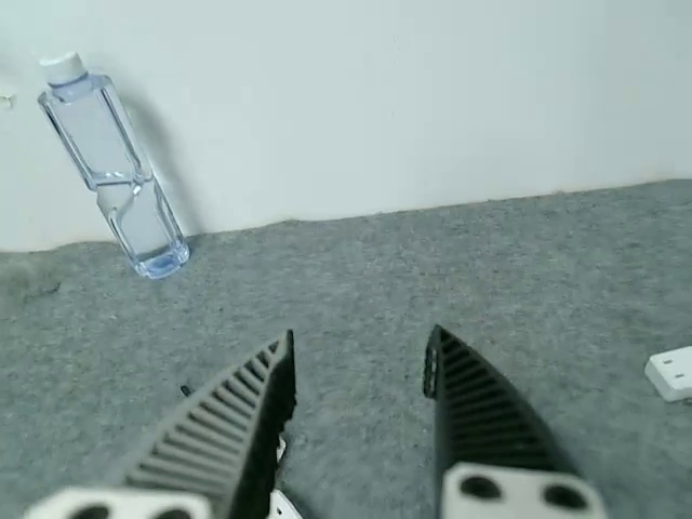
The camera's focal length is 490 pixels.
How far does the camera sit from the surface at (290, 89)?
18.4 inches
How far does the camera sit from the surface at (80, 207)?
21.8 inches
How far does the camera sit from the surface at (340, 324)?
17.5 inches
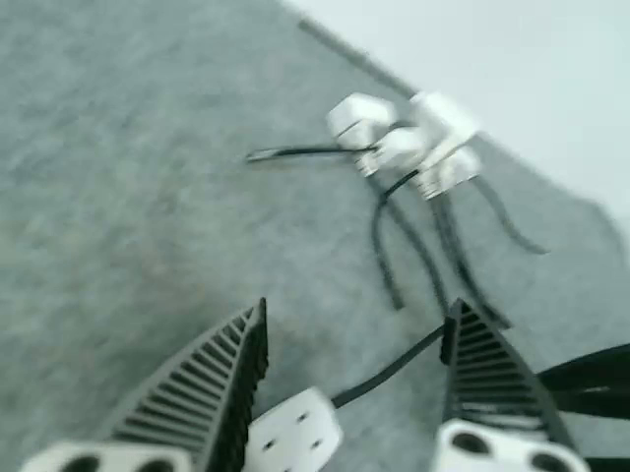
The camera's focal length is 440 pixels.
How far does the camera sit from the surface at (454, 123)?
13.9 inches
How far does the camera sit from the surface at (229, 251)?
9.3 inches
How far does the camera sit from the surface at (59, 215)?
7.5 inches
